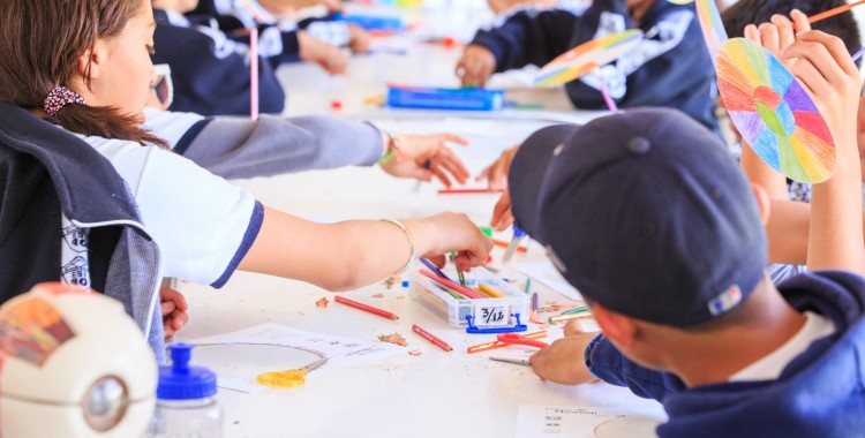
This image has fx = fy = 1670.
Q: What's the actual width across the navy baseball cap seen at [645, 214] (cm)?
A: It measures about 16.7 cm.
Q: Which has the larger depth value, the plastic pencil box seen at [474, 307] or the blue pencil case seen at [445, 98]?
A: Probably the blue pencil case.
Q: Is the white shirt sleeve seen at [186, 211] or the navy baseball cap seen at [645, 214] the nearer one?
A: The navy baseball cap is in front.
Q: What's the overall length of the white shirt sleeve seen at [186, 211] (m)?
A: Estimated 0.198 m.
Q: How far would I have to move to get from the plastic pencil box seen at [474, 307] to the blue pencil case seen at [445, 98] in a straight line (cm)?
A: About 101.6 cm.
